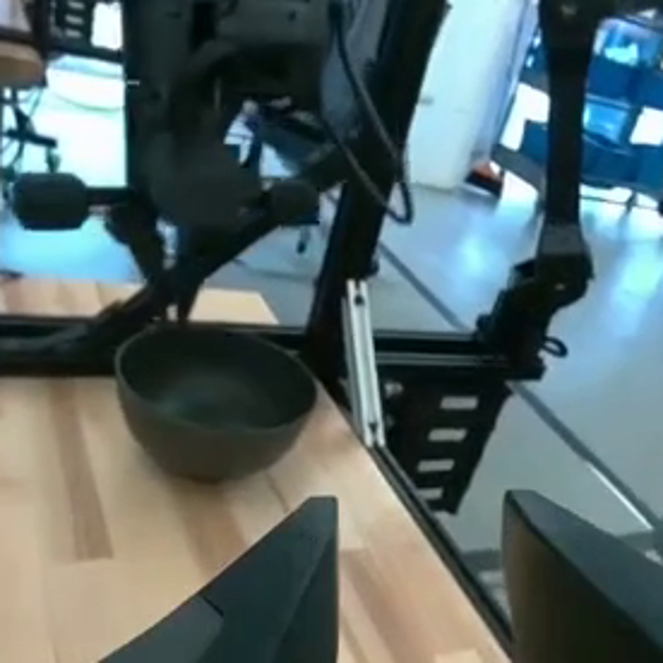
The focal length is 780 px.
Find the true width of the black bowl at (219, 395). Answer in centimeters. 14.4 cm
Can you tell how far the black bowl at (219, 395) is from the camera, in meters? 0.633 m
